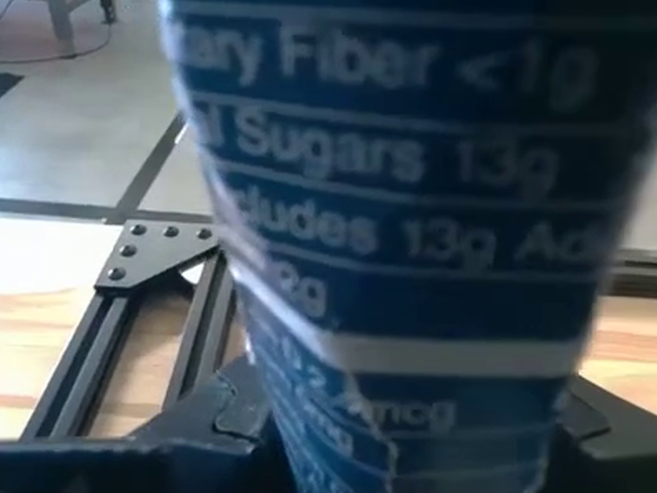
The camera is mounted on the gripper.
between the spot at (69, 417) and the spot at (363, 97) which is further from camera
Reply in plain English.
Checking the spot at (69, 417) against the spot at (363, 97), the farther from the camera turns out to be the spot at (69, 417).
What is the direct line distance between the spot at (107, 15) and the spot at (15, 122) in centimetres? Reply in plain English.
The segment joining the spot at (107, 15) and the spot at (15, 122) has a length of 115.9 cm.
How far from the camera would you say the spot at (120, 425) is in centimetres? Reply in plain English.
From the viewpoint of this photo, the spot at (120, 425) is 25.8 cm away.
How far from the camera would you say the spot at (15, 122) is in centimetres? Reply in plain English.
The spot at (15, 122) appears at a camera distance of 207.6 cm.
What's the distance from my viewpoint to the spot at (316, 380) in centimetres? Reply in plain English.
From where the picture was taken, the spot at (316, 380) is about 5.7 cm away.
Give the depth of the spot at (514, 102) relative to the camera. Use centimetres. Reply in plain English.
The camera depth at the spot at (514, 102) is 4.1 cm.
Tell me the distance from the viewpoint to the spot at (107, 15). Use centimetres. Reply in plain English.
In camera coordinates, the spot at (107, 15) has a depth of 292.7 cm.
